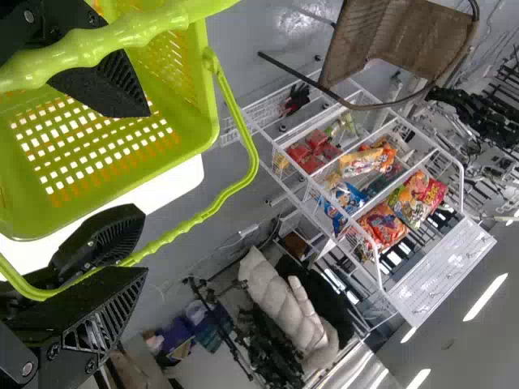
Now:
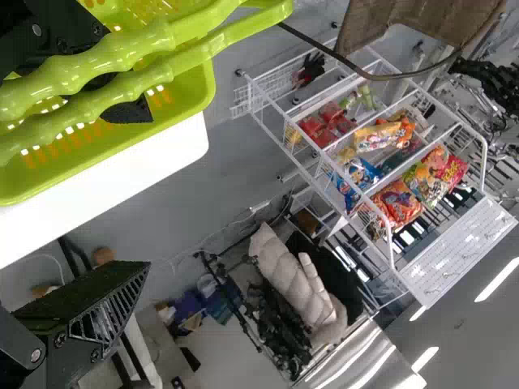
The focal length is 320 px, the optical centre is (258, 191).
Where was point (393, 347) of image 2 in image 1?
[386, 370]
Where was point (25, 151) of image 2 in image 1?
[50, 190]
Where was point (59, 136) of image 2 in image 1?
[79, 175]
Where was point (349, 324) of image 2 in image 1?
[340, 348]
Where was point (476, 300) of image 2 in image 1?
[464, 319]
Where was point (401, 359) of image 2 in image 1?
[394, 382]
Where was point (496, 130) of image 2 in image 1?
[472, 153]
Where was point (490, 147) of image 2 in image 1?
[468, 170]
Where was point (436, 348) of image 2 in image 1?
[428, 370]
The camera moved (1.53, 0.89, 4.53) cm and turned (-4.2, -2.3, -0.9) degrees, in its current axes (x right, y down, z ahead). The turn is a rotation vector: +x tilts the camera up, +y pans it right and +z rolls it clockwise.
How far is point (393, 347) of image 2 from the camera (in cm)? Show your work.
In image 1: (386, 370)
Lens distortion: small
With the camera's turn undone = (386, 370) rotated by (4.2, 2.3, 0.9) degrees = (393, 345)
Shift in y = 345 - 347 = -2 px, too small to triangulate
Depth by eye ~ 340.7 cm
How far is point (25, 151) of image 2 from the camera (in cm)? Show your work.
In image 1: (50, 190)
Lens distortion: small
With the camera's turn undone = (50, 190) rotated by (4.2, 2.3, 0.9) degrees = (67, 164)
Shift in x = 67 - 25 = 42 px
Pixels from centre = 67 - 258 = -191 px
Depth = (focal length * move right - pixels from centre * move ahead) / shift = (320 * 1.53 - (-191) * 4.53) / 42 = (489.6 - (-865.23)) / 42 = 1354.83 / 42 = 32.3 cm
